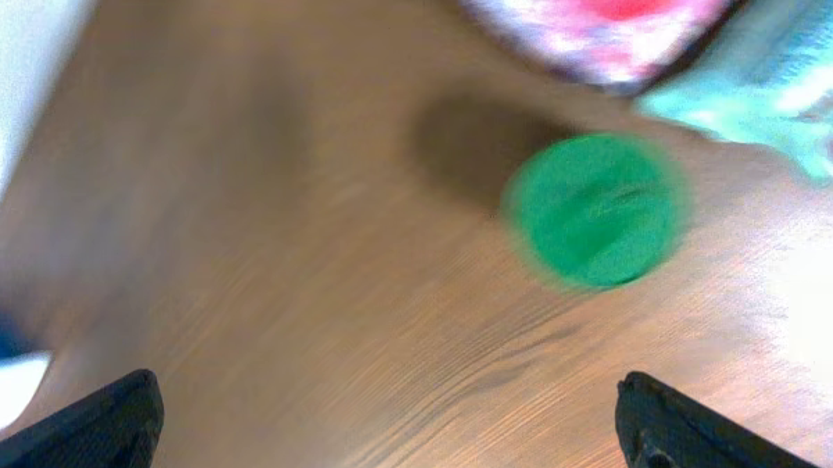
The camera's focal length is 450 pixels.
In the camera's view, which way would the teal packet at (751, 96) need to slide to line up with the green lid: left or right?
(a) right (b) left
b
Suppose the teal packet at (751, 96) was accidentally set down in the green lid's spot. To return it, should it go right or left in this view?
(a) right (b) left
a
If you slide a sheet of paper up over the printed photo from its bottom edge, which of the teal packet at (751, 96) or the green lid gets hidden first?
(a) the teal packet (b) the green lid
b
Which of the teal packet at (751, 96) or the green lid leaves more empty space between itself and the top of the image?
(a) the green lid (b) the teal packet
a
